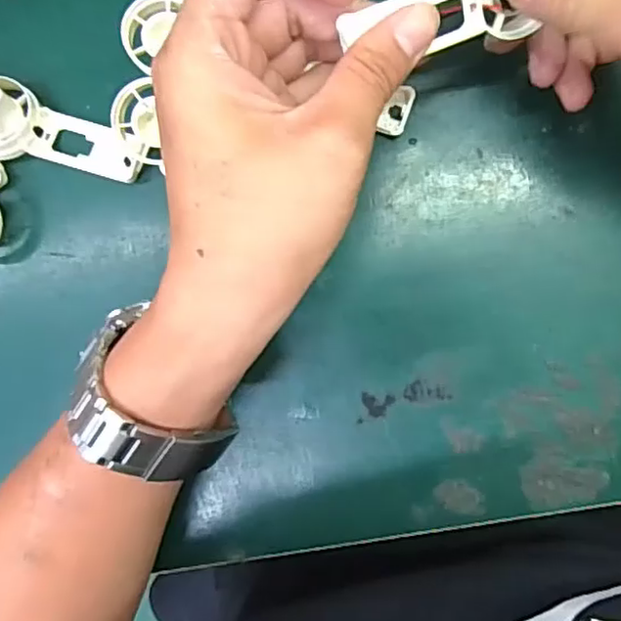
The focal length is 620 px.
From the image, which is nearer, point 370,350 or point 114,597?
point 114,597

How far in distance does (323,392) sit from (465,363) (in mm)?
72

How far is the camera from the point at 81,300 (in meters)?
0.32

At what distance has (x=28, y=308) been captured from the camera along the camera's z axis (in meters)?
0.32

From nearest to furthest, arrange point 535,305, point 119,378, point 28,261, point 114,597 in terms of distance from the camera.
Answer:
point 119,378
point 114,597
point 535,305
point 28,261

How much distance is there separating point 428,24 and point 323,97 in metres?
0.05

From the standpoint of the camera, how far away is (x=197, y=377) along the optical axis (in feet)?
0.71

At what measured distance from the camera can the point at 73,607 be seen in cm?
25.2

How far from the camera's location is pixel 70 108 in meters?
0.32

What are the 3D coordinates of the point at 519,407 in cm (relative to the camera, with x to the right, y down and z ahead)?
(10.2, 4.7, 30.5)

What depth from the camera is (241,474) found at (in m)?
0.32

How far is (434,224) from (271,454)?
140mm

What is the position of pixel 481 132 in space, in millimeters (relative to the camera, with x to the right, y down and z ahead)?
(85, -88, 296)

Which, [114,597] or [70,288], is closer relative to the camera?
[114,597]

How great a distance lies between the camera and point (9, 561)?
0.25m

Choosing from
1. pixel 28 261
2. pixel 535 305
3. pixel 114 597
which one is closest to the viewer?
pixel 114 597

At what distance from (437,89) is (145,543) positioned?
0.25 m

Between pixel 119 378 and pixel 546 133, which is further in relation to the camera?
pixel 546 133

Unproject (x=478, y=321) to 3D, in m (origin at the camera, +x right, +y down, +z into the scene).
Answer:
(0.083, 0.005, 0.305)

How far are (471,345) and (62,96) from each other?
243 mm

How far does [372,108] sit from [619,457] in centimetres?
21.2

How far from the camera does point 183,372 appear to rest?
21.4 centimetres

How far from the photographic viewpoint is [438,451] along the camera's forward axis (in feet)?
1.01
